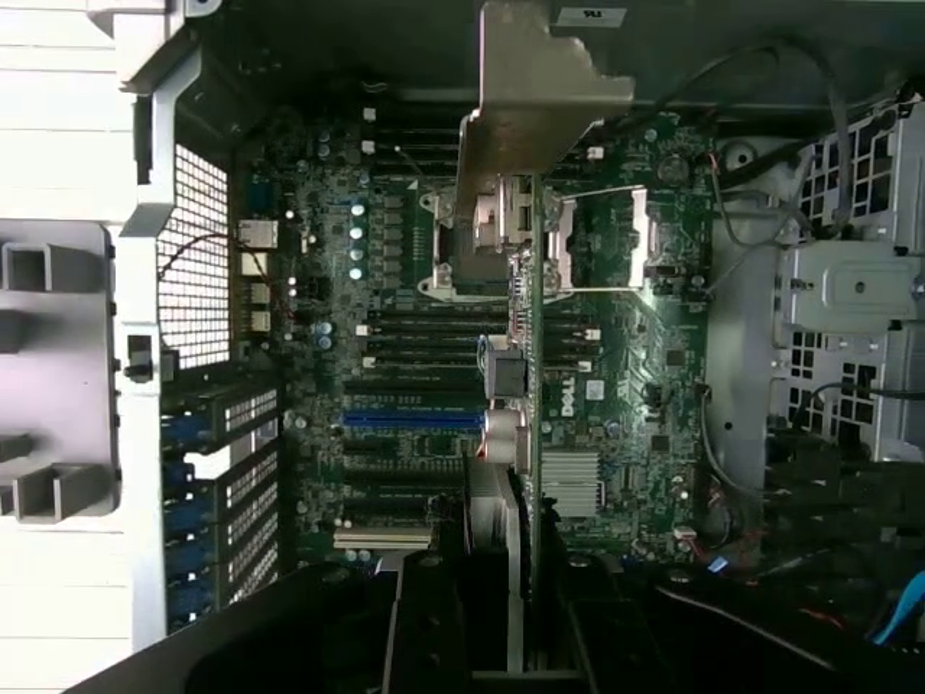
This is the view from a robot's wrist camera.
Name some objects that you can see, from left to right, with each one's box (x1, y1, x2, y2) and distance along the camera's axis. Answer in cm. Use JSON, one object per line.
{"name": "gray plastic panel", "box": [0, 220, 119, 523], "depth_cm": 39.7}
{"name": "green computer motherboard", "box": [241, 108, 713, 562], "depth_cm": 38.1}

